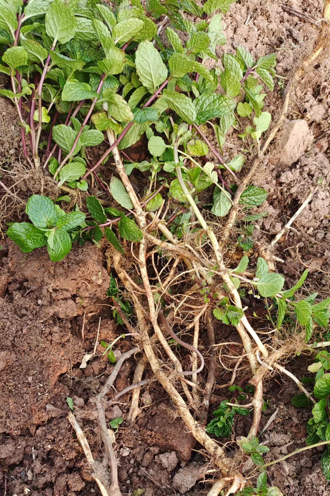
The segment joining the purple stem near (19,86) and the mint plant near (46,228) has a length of 0.114 m.
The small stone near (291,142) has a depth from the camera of 0.430 m.
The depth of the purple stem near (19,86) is 0.353 m.
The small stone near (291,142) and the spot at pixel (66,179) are 0.214 m apart.
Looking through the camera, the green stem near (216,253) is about 0.383 m away.
